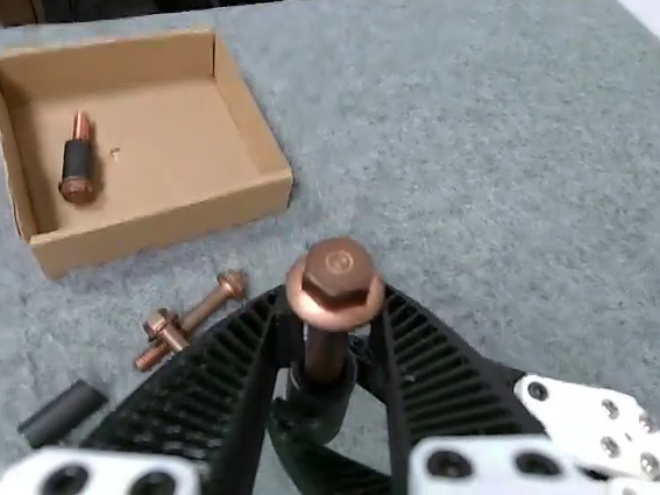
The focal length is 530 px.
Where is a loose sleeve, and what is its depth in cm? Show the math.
Location: (59, 414)
Opposite edges: (51, 400), (73, 427)
Apparent size = sqrt((73 - 51)^2 + (427 - 400)^2) = 35 px
Physical size: about 1.8 cm
Distance from the camera = focal length * physical size / apparent size = 530 * 1.8 / 35 = 27.3 cm
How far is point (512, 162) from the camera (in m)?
0.447
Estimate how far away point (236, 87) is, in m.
0.412
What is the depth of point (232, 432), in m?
0.084
